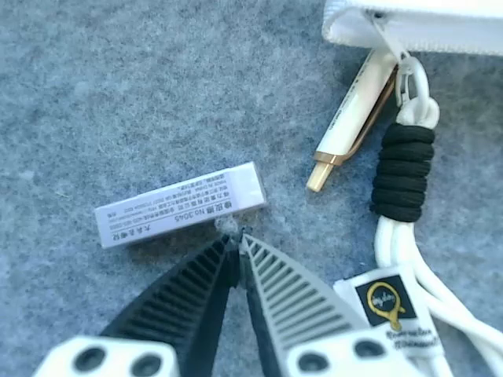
Q1. What does the pen @ (354, 126) measure lengthwise, in mm? No need to be exact.
A1. I make the pen @ (354, 126) about 55mm.

Q2. What's the pen @ (354, 126)'s width, in mm? No need to be exact.
A2. I'd estimate 14mm.

Q3. Give me the longest visible dimension of the eraser @ (181, 204). Use mm. No need to be exact.
A3. Around 59mm long.

Q4. Find the true width of the eraser @ (181, 204). Use mm. No need to be exact.
A4. 15mm wide.

Q5. Camera-to-pen @ (354, 126) range, in mm? No need to be exact.
A5. 126mm from the camera.

Q6. What's the distance between the eraser @ (181, 204) and the pouch @ (416, 27), in mm? No need to be exact.
A6. Straight line: 93mm.

Q7. Give me the depth of the pouch @ (416, 27). Use mm. No need to be exact.
A7. Maybe 108mm.

